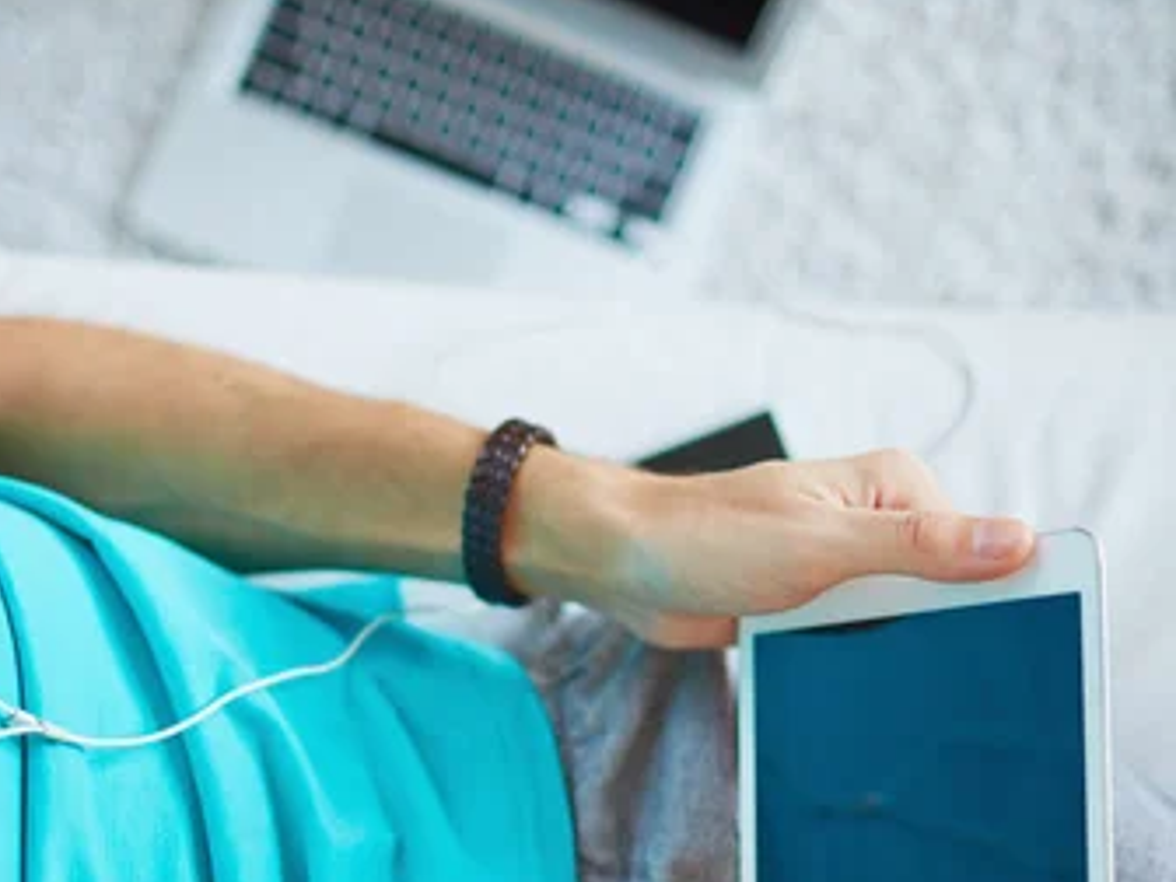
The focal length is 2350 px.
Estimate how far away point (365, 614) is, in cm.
100.2
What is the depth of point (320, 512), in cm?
98.6
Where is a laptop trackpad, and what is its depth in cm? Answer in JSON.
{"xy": [411, 236], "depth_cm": 130.7}
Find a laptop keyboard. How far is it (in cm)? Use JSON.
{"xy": [470, 96], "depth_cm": 131.2}
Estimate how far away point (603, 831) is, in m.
0.963
